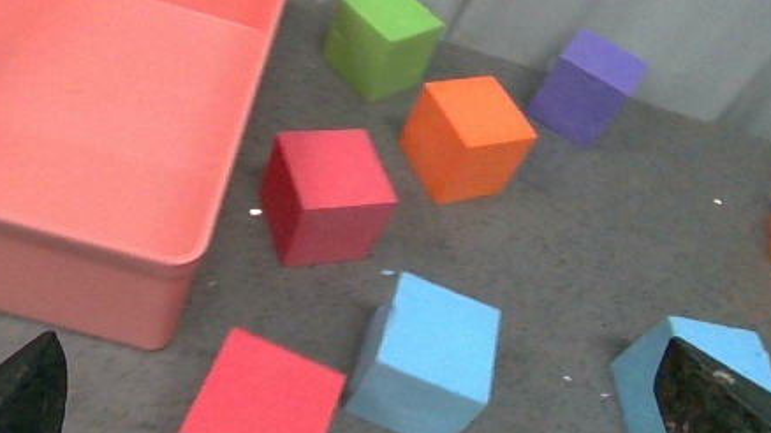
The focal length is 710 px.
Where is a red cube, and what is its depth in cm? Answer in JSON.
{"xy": [257, 425], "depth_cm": 31.3}
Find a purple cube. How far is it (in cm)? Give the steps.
Location: (594, 78)
Edge pixels: (559, 132), (615, 44)
Size in the image = sqrt((615 - 559)**2 + (132 - 44)**2) = 104 px
Actual size ~ 8.3 cm
Distance from the camera = focal length * actual size / size in the image = 710 * 8.3 / 104 = 56.7 cm
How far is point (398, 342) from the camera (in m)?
0.35
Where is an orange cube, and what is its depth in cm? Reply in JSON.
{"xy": [469, 136], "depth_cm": 46.8}
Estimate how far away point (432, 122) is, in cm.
49.5
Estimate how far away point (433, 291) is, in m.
0.38
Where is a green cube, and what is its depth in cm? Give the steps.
Location: (382, 39)
Edge pixels: (344, 76), (419, 1)
Size in the image = sqrt((419 - 344)**2 + (76 - 1)**2) = 106 px
Actual size ~ 8.2 cm
Distance from the camera = focal length * actual size / size in the image = 710 * 8.2 / 106 = 54.9 cm
